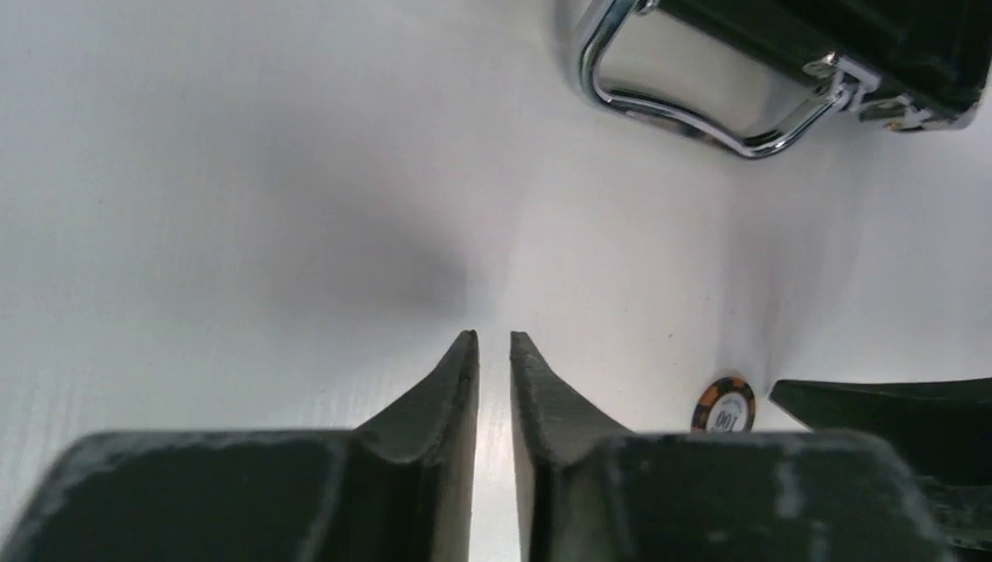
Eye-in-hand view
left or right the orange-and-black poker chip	Right.
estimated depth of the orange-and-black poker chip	229mm.
